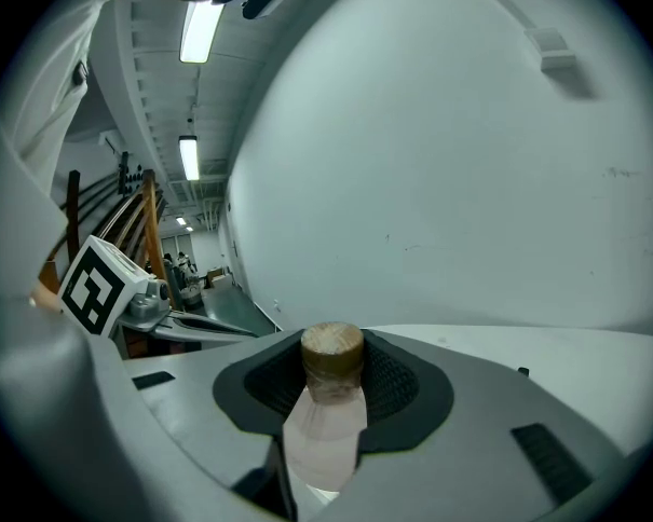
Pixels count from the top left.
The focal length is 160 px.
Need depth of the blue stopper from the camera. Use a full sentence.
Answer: I can't see the blue stopper here.
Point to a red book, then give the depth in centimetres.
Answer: There isn't a red book in this view.
Find the cork stopper. Give the pixel, then the depth in centimetres.
Answer: x=334, y=349, 8.6cm
